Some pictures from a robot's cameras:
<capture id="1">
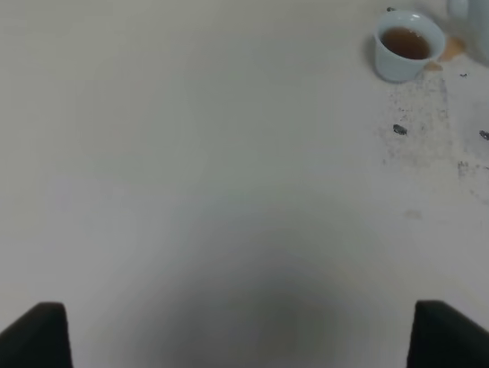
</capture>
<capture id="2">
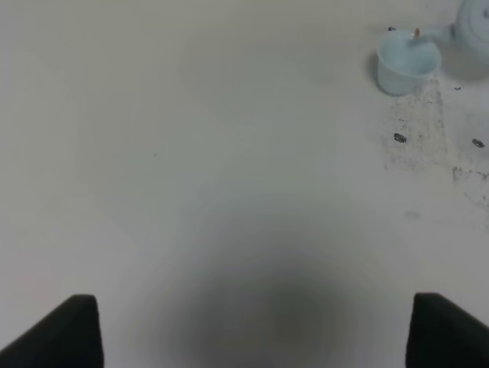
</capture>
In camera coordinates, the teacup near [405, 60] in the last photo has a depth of 478 millimeters.
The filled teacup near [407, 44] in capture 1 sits 475 millimeters from the camera.
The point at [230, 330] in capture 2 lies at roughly 345 millimeters from the camera.
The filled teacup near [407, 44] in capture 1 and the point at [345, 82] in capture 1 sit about 61 millimeters from each other.
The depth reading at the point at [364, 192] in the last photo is 418 millimeters.
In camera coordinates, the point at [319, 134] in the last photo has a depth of 447 millimeters.
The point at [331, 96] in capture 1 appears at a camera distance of 469 millimeters.
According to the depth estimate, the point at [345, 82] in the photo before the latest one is 479 millimeters from the camera.
